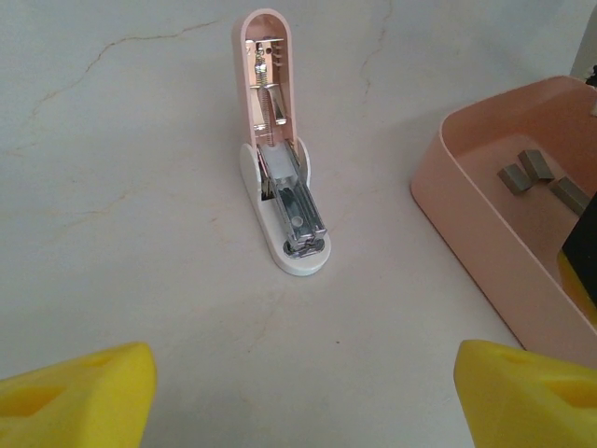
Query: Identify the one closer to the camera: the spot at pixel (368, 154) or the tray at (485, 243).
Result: tray at (485, 243)
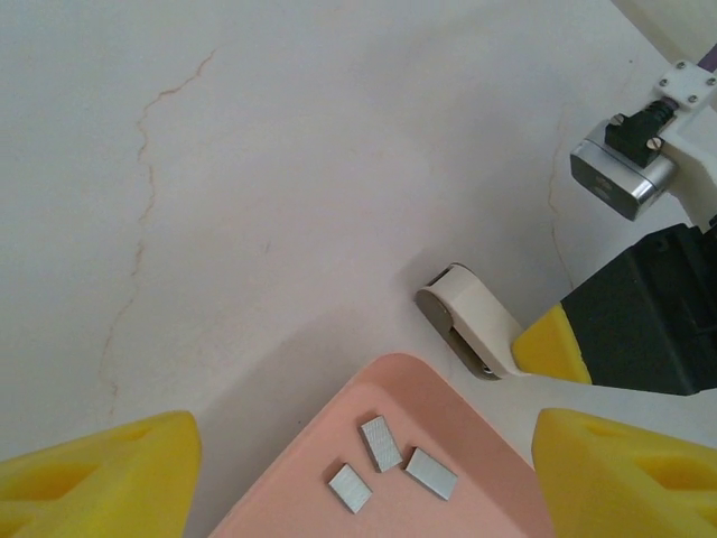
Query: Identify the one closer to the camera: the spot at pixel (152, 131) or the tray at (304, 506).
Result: tray at (304, 506)
